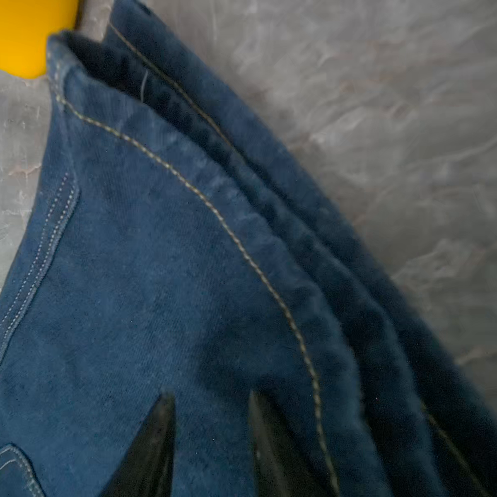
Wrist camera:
Where is the stitched pocket seen at (3, 477) left-right relative to the gripper fingers, and how far? Give it in inches. A rough figure will do. -> Left: 5 in
I'd like the distance from the camera to the stitched pocket seen at (3, 477). Give it in inches. A rough figure will do. -> 7 in
Based on the wrist camera, what up or down move of the end effector aligns it with the stitched pocket seen at (3, 477)? Give it in inches. A rough figure will do. -> Down: 5 in
